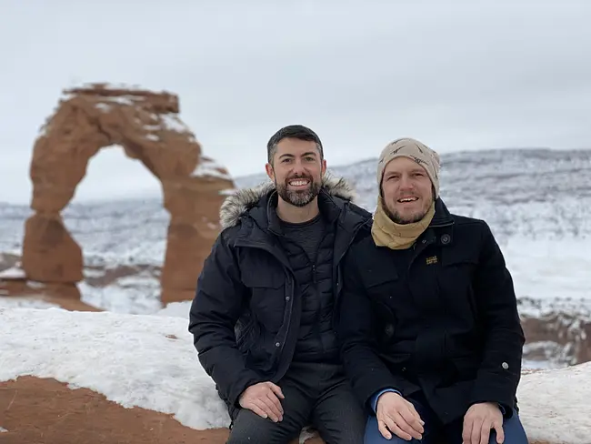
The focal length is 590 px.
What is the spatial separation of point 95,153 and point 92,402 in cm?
1445

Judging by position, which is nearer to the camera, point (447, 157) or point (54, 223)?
point (54, 223)

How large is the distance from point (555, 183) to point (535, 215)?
6.88 meters

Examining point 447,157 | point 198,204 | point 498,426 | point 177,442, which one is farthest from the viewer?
point 447,157

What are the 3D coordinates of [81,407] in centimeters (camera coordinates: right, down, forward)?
(-112, 97, 308)

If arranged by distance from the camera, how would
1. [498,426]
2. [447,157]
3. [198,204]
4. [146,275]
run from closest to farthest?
1. [498,426]
2. [198,204]
3. [146,275]
4. [447,157]

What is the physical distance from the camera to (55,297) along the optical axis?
15.7 meters

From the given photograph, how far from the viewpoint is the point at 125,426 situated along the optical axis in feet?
9.78

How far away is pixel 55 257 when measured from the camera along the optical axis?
1647 centimetres

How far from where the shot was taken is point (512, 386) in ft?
8.04

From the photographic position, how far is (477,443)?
7.70 ft

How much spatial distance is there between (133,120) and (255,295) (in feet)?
44.3

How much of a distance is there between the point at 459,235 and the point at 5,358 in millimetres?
2702

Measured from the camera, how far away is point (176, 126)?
15.9 m

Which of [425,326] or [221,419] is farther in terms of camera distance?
[221,419]

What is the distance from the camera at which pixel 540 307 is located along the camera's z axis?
15.4m

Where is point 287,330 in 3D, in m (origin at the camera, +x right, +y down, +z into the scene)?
(-0.04, 0.51, 2.74)

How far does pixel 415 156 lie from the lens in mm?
2564

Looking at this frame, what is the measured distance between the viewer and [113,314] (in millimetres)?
4695

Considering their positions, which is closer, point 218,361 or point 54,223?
point 218,361

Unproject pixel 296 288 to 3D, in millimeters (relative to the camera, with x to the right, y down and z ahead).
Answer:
(6, 317, 2795)

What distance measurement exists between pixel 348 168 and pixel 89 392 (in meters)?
39.1

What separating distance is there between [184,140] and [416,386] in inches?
548
